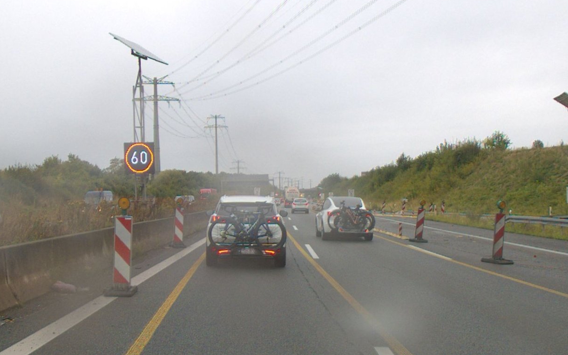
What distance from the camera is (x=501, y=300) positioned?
1170cm

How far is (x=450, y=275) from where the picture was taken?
1540 centimetres

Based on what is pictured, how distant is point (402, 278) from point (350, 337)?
6625 millimetres

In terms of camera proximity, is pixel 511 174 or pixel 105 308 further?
pixel 511 174

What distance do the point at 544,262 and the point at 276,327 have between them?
11.8 metres

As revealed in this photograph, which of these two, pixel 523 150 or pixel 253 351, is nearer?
pixel 253 351

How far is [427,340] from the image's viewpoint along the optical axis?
8.23 m

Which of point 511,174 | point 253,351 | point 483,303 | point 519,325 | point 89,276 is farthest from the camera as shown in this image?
point 511,174

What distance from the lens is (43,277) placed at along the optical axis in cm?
1150

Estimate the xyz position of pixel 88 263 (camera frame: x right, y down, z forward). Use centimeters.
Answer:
(-375, 158, 1427)

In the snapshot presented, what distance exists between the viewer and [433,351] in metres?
7.68

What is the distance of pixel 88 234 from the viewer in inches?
576

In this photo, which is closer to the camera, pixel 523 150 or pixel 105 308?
pixel 105 308

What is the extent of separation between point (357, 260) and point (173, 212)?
1098 centimetres

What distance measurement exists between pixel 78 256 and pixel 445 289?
6.64 m

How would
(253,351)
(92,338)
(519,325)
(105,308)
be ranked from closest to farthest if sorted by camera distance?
1. (253,351)
2. (92,338)
3. (519,325)
4. (105,308)

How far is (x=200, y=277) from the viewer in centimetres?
1419

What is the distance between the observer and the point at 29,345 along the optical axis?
7606 mm

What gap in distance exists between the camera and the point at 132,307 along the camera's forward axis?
10437mm

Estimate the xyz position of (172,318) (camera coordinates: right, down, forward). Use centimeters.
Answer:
(-140, 170, 940)

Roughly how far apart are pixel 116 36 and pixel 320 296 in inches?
699

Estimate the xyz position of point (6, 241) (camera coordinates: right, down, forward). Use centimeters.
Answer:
(-422, 92, 1130)

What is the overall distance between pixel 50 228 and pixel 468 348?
29.0 feet
